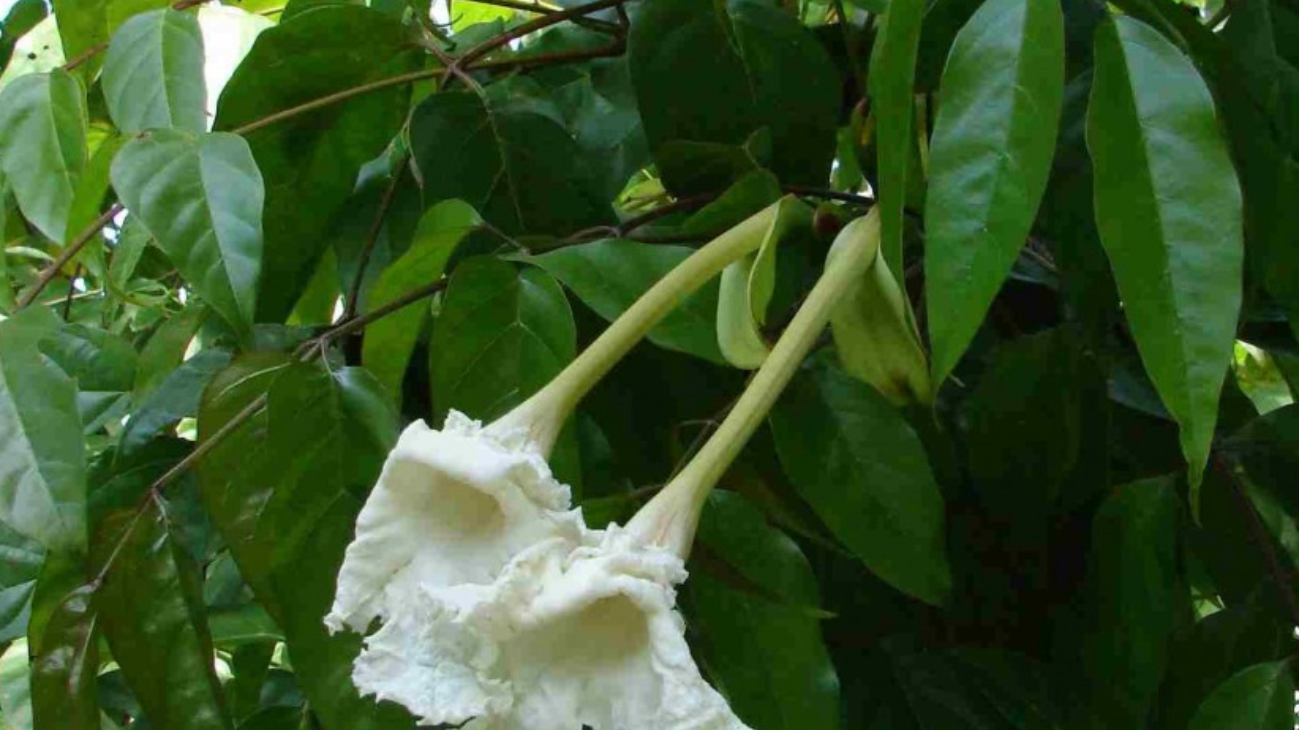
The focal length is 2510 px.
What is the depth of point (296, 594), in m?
0.695
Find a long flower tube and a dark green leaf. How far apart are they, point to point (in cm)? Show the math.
Long flower tube: pixel (583, 620), depth ~ 60.1 cm
Dark green leaf: pixel (1167, 220), depth ~ 63.0 cm
Gap across the image ~ 17.4 cm
Depth gap = 63.0 - 60.1 = 2.9 cm
Straight-line distance = sqrt(gap across the image**2 + depth gap**2) = sqrt(17.4**2 + 2.9**2) = 17.6 cm
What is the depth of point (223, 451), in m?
0.715
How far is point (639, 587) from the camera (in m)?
0.584
